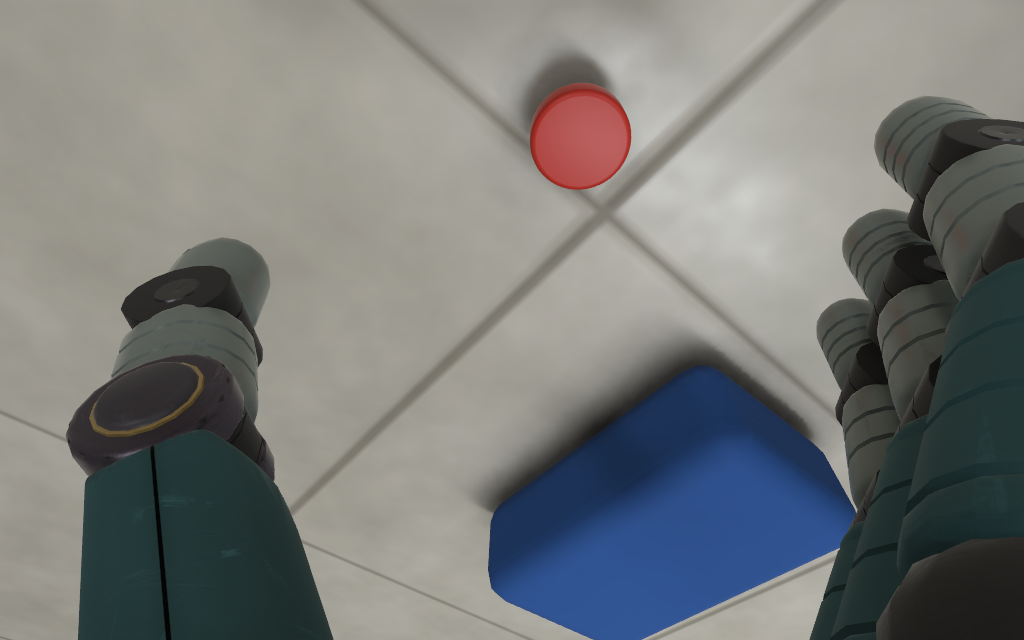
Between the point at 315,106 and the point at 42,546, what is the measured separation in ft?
2.54

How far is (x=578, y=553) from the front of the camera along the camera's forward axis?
54.0 centimetres

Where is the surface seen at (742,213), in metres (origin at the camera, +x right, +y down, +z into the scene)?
(0.189, -0.087, 0.453)

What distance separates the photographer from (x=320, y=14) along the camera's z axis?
37.4 cm

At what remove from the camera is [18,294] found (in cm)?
51.4

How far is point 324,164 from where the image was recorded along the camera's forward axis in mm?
435

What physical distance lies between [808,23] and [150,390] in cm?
43.1

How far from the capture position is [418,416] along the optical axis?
0.60m

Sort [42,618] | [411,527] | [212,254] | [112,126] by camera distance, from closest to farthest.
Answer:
[212,254] → [112,126] → [411,527] → [42,618]

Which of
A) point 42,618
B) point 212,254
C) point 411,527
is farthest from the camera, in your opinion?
point 42,618

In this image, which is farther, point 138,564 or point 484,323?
point 484,323

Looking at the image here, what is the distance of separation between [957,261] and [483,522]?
670 mm

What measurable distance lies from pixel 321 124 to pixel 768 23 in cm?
32.3

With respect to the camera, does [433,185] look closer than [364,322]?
Yes

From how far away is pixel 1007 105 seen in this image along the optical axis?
1.313 ft

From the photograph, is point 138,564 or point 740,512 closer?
point 138,564

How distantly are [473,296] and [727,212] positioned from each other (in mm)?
228

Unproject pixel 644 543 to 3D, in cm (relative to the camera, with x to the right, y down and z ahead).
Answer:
(12.5, 21.2, 52.4)

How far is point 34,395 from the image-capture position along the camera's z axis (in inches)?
23.28

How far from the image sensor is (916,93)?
39.7 cm

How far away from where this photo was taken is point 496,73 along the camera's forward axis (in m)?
0.39

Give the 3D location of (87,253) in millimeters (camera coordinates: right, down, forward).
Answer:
(-373, -58, 487)

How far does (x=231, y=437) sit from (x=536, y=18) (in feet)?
1.13
